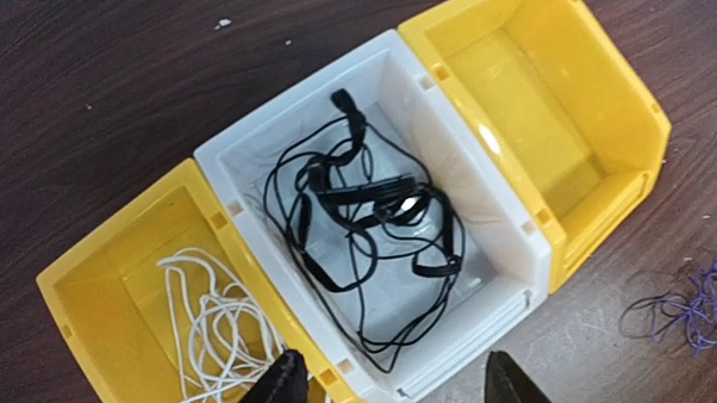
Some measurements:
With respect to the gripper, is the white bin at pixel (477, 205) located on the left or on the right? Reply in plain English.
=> Right!
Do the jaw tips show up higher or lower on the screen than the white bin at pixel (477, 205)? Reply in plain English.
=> In the frame, the jaw tips appear lower than the white bin at pixel (477, 205).
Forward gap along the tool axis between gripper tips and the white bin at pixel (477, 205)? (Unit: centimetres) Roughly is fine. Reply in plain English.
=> Roughly 13 cm.
